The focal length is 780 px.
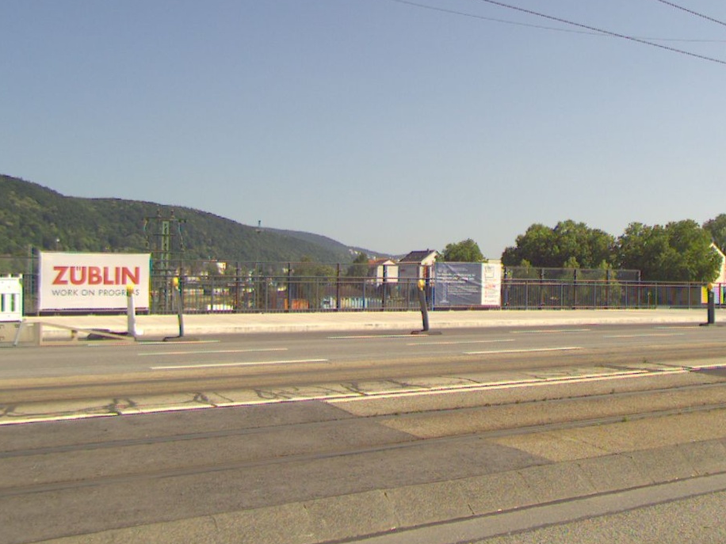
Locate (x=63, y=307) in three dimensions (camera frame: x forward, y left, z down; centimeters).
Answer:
(2568, 964, 110)

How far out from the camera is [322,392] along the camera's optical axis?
7752 millimetres

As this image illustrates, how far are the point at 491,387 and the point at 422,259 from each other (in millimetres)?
23780

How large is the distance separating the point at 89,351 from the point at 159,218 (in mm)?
32762

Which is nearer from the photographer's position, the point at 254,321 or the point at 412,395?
the point at 412,395

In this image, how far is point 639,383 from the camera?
28.4ft

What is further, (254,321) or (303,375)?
(254,321)

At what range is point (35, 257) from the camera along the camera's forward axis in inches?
991

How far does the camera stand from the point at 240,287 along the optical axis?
93.1 ft

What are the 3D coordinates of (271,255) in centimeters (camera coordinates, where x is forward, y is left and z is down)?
(2901, 336, -58)

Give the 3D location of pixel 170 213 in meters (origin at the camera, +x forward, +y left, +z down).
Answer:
(45.99, 11.13, -3.28)

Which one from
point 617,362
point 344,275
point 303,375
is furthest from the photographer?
point 344,275

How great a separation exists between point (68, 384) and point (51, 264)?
18252 mm

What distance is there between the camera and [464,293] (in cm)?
3252

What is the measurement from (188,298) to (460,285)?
11.2 meters

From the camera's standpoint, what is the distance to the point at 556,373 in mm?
9101

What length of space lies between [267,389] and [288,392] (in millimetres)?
359

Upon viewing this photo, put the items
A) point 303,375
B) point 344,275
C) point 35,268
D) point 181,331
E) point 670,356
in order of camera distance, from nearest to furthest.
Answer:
point 303,375, point 670,356, point 181,331, point 35,268, point 344,275

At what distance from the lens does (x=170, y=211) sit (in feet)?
151

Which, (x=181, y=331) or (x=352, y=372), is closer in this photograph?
(x=352, y=372)

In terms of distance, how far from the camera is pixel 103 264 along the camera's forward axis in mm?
26066

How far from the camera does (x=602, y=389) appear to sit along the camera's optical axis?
8126mm

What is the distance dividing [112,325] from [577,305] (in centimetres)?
1962
